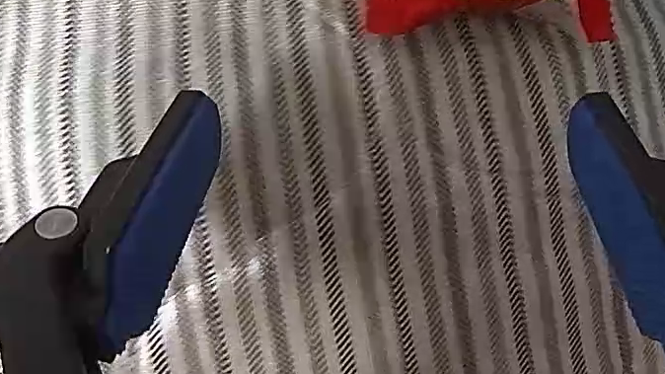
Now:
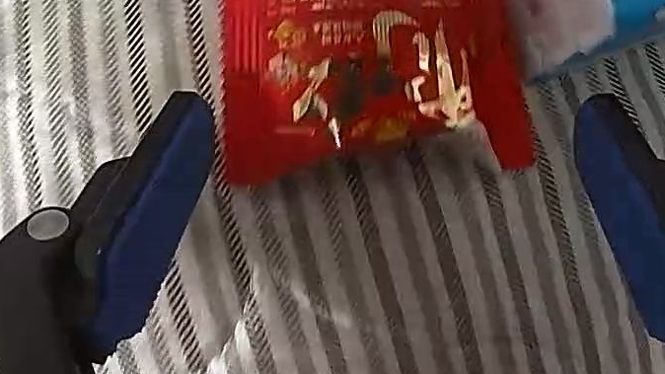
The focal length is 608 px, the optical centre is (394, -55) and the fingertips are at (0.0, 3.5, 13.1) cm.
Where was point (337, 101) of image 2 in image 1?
out of view
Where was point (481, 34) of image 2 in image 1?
out of view
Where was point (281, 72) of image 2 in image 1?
out of view
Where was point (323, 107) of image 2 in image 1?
out of view
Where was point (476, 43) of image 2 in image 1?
out of view
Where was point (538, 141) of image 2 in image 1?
[613, 24]
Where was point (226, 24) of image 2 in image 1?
out of view
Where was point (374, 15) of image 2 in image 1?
out of view
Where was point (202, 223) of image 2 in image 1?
[338, 68]
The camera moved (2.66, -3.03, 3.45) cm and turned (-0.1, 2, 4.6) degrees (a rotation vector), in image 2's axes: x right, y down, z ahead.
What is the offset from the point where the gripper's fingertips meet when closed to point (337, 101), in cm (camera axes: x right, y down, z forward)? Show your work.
In image 1: out of view, so can't triangulate
Depth ≈ 12.6 cm
Right of the camera = (x − centre x) × depth / focal length = (337 − 394) × 12.6 / 608 = -1.2 cm
Down from the camera = (y − centre y) × depth / focal length = (101 − (-55)) × 12.6 / 608 = 3.2 cm
Offset = (right, down, depth) − fingertips = (-1.2, 3.2, 12.6) − (0.0, 3.5, 13.1) = (-1.2, -0.3, -0.5) cm
Between the fingers? yes
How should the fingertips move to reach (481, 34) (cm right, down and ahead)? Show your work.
In image 1: out of view, so can't triangulate
Depth ≈ 13.9 cm
Right of the camera = (x − centre x) × depth / focal length = (481 − 394) × 13.9 / 608 = 2.0 cm
Down from the camera = (y − centre y) × depth / focal length = (34 − (-55)) × 13.9 / 608 = 2.0 cm
Offset = (right, down, depth) − fingertips = (2.0, 2.0, 13.9) − (0.0, 3.5, 13.1) = (2.0, -1.5, 0.8) cm
Between the fingers? maybe
